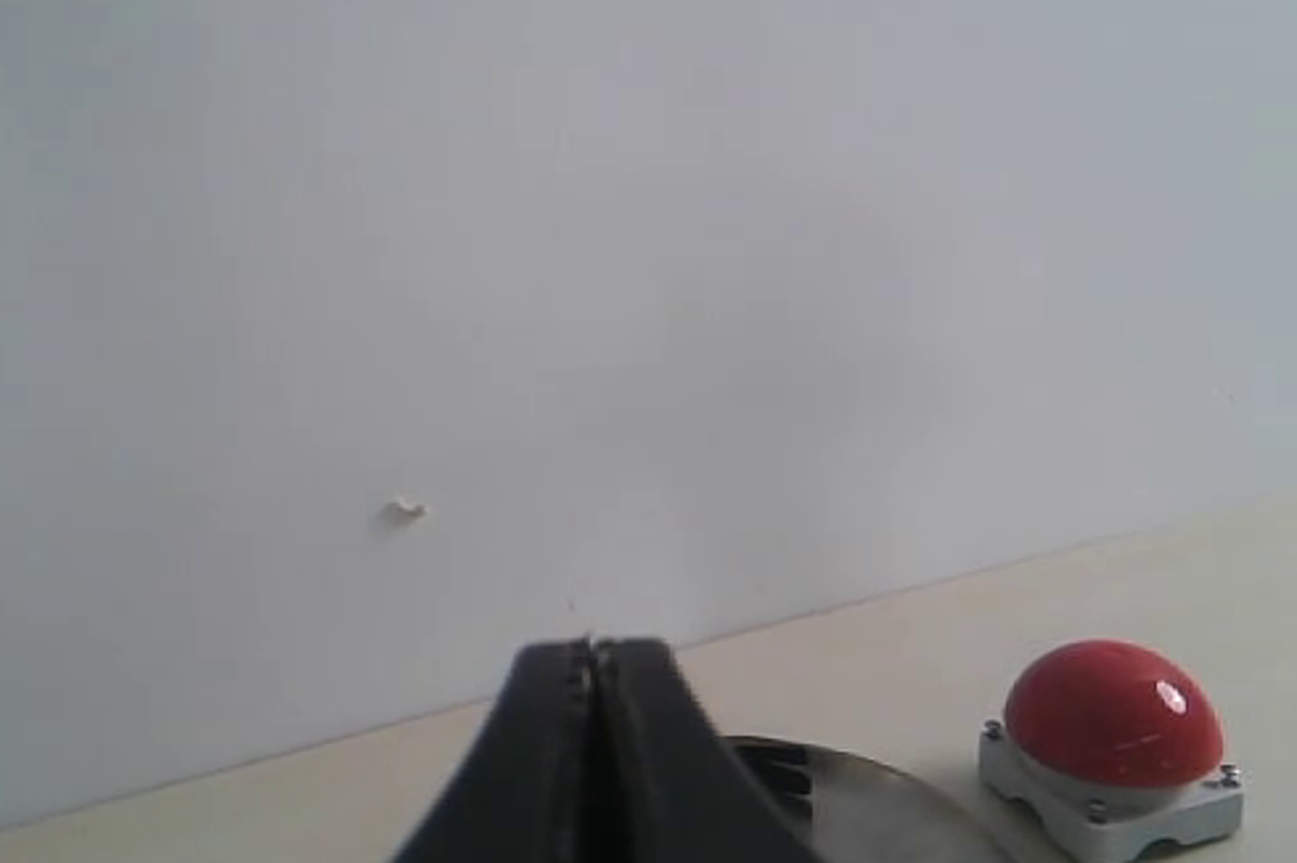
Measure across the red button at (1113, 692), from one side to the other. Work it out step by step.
Actual size ≈ 6.4 cm
Opposite edges: (1113, 641), (1113, 784)
Size in the image = 784 − 641 = 143 px
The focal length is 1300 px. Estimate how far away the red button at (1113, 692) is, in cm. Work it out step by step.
Distance = focal length × actual size / size in the image = 1300 × 6.4 / 143 = 58.2 cm
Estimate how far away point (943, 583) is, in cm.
80.6
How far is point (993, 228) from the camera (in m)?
0.746
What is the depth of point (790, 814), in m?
0.597
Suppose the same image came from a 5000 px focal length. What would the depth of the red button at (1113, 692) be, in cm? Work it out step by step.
Distance = focal length × actual size / size in the image = 5000 × 6.4 / 143 = 223.8 cm
